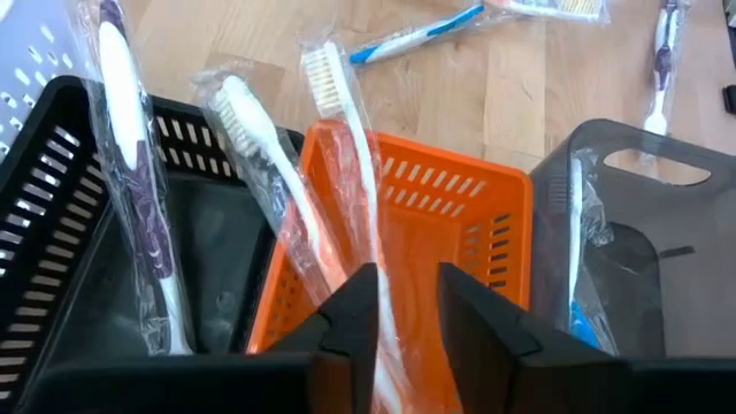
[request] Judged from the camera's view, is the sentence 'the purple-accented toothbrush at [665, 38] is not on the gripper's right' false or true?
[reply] false
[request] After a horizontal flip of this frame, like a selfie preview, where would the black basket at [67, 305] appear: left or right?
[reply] right
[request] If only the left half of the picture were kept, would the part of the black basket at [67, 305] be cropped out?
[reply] no
